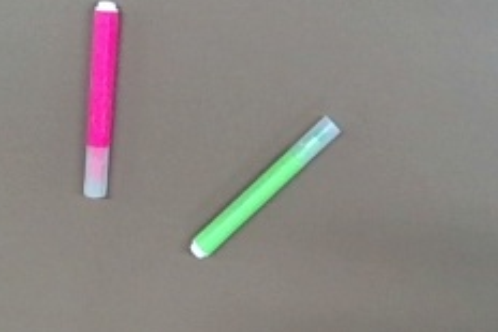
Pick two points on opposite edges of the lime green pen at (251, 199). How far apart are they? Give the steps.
True size ≈ 13.2 cm
Endpoints: (194, 253), (333, 123)
Size in the image = √((333 − 194)² + (253 − 123)²) = 190 px
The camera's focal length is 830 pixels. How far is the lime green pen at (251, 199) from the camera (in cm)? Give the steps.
Depth = focal length × true size / size in the image = 830 × 13.2 / 190 = 57.7 cm
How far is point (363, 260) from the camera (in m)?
0.592
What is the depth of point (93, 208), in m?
0.582
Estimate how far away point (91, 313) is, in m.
0.596
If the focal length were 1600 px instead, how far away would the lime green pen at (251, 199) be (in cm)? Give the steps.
Depth = focal length × true size / size in the image = 1600 × 13.2 / 190 = 111.2 cm
